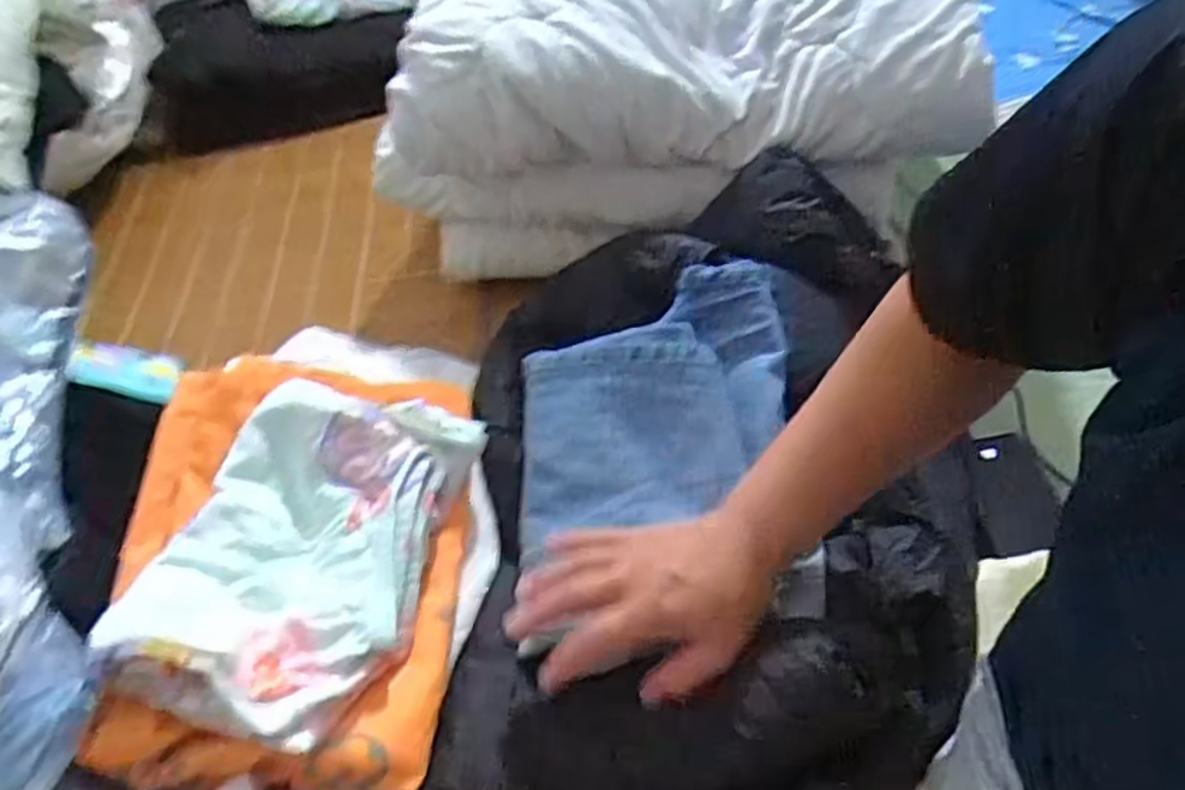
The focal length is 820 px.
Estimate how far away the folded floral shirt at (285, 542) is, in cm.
50.8
